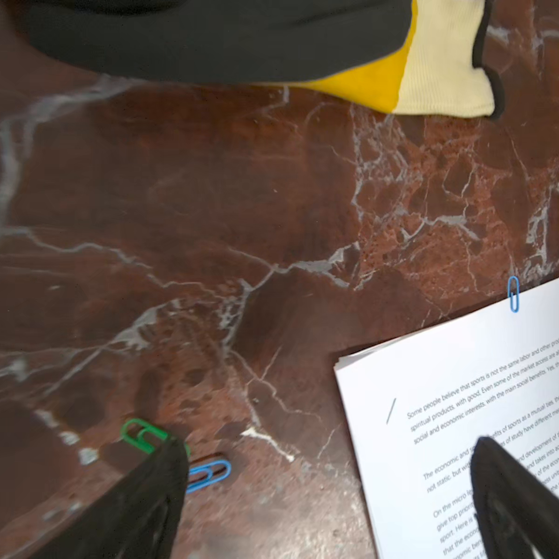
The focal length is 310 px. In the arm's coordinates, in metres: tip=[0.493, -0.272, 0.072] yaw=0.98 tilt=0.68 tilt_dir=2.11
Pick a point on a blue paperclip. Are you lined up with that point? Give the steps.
Blue paperclip: at (512, 299)
Spot straight below the gripper: (289, 409)
Gap right in the image ≈ 0.137 m
Gap up in the image ≈ 0.049 m
Image right, in the arm's axes = (cos(yaw), sin(yaw)) = (cos(0.98), sin(0.98)) = (0.557, 0.830)
Image up, in the arm's axes = (-sin(yaw), cos(yaw)) = (-0.830, 0.557)
Move = gap right × image right + gap up × image up = 0.137 × (0.557, 0.830) + 0.049 × (-0.830, 0.557) = (0.036, 0.141) m
Goal = tip + move = (0.493, -0.272) + (0.036, 0.141) = (0.529, -0.131) m
Length of the move = √(0.036² + 0.141²) = 0.146 m
Lined up (within 0.02 m)? 0.146 ≥ 0.02, so no
